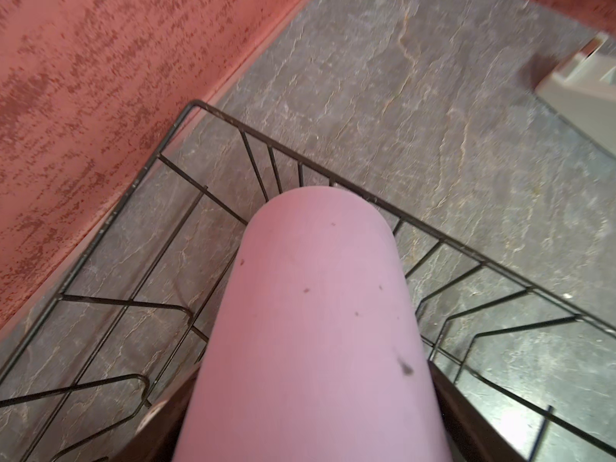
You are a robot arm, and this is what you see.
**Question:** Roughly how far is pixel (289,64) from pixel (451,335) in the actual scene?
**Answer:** 35.6 centimeters

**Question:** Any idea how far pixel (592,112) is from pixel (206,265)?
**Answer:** 42.7 centimeters

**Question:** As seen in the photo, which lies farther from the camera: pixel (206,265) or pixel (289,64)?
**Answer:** pixel (289,64)

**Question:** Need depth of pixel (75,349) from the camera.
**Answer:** 30.0 centimeters

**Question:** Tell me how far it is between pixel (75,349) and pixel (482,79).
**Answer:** 55.2 centimeters

